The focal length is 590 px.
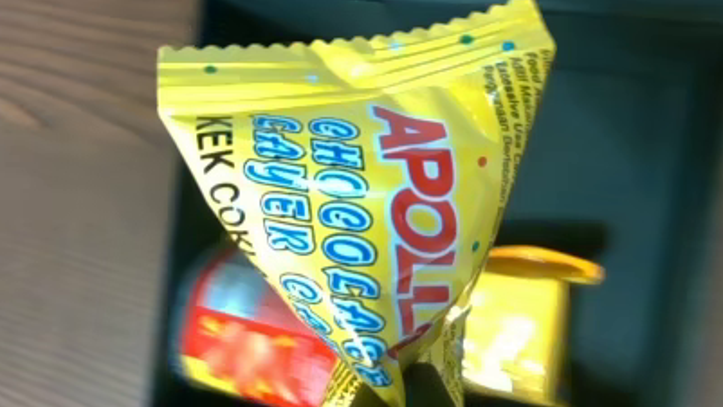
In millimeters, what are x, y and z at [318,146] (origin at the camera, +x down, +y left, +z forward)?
(-8, 6, 81)

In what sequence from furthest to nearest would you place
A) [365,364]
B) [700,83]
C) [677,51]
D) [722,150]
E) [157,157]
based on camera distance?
[157,157] → [700,83] → [677,51] → [722,150] → [365,364]

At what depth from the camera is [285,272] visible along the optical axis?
8.3 cm

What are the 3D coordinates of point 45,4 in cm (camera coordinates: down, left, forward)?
(-11.9, 18.8, 35.6)

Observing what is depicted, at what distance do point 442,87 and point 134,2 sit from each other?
30.4 cm

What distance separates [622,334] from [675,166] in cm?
7.6

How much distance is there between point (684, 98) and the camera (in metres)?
0.241

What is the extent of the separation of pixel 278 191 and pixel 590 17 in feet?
0.490

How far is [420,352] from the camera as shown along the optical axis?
8.6 cm

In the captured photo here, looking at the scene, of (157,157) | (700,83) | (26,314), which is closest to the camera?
(700,83)

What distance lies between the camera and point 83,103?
13.68 inches

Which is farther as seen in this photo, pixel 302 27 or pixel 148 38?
pixel 148 38

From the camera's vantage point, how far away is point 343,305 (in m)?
0.083

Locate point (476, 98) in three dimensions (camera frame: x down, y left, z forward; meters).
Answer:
(-0.016, -0.017, 0.086)

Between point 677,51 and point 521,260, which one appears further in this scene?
point 521,260

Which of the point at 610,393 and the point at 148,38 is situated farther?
the point at 148,38

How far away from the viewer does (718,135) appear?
184 millimetres

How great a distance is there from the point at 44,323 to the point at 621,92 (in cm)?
34.2

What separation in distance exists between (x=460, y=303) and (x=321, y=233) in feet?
0.079

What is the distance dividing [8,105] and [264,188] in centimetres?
35.3

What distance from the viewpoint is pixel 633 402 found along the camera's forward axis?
24.7 cm

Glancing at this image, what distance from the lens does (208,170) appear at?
80mm

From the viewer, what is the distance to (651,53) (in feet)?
0.702
